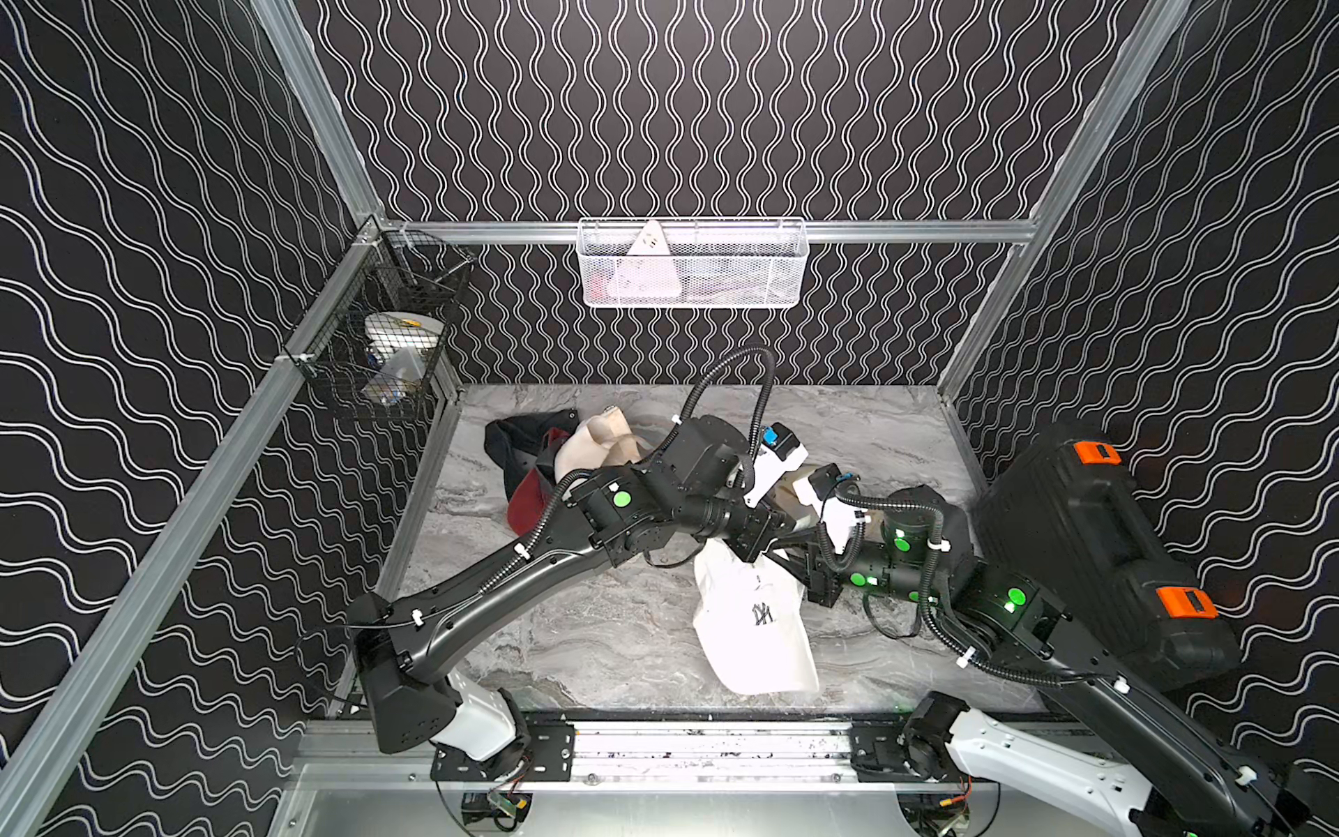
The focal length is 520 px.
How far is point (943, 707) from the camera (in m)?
0.684
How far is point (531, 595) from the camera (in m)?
0.441
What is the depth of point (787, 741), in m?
0.774
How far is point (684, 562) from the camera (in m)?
0.582
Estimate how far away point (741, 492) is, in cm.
58.4
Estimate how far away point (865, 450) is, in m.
1.129
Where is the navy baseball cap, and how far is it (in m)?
(520, 439), 0.996 m
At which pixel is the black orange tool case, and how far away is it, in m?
(1058, 494), 0.782 m
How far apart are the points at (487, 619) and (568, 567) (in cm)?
7.6
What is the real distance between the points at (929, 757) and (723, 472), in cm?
48.6
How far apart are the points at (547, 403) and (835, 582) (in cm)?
82.2
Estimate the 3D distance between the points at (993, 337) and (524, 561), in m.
1.104
